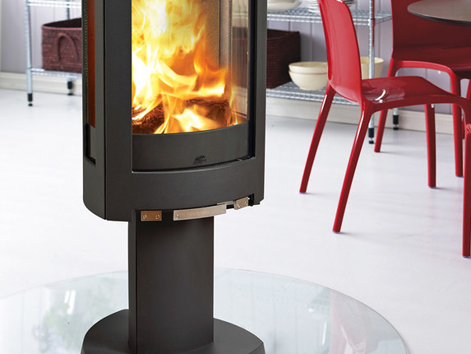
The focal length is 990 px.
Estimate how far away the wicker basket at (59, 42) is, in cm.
561.7
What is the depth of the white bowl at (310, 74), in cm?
499.2
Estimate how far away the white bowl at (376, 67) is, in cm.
497.7
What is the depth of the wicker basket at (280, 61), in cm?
514.5
